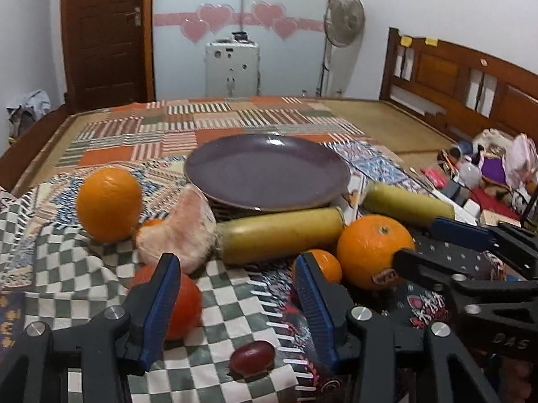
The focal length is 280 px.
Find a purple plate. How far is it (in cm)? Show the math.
Location: (249, 171)
Edge pixels: (186, 163), (348, 181)
Span in the image = sqrt((348 - 186)^2 + (181 - 163)^2) = 163 px
Physical span ≈ 18.7 cm
Distance from the camera = focal length * physical span / span in the image = 280 * 18.7 / 163 = 32.1 cm
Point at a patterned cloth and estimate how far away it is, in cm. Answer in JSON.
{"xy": [62, 282], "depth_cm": 19.0}
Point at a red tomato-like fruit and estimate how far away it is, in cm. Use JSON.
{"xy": [188, 304], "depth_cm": 15.2}
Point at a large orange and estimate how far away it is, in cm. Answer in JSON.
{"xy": [370, 241], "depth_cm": 17.8}
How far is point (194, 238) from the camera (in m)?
0.22
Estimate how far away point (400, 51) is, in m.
1.39
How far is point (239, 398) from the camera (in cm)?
12.7
